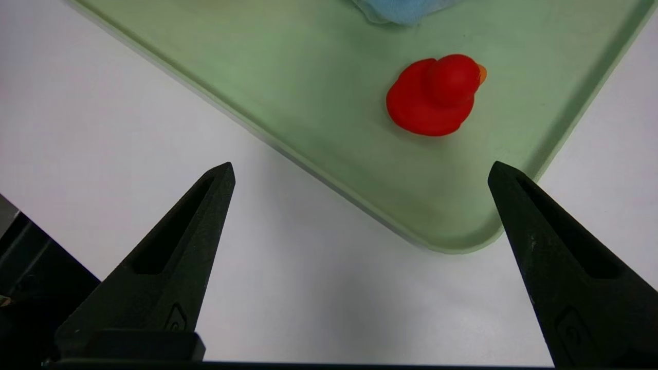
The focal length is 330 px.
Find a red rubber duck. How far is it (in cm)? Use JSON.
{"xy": [430, 96], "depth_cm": 18.1}
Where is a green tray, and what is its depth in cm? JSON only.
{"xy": [289, 59], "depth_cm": 22.2}
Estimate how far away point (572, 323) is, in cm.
7.3
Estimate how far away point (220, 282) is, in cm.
21.1
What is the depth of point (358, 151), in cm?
20.9
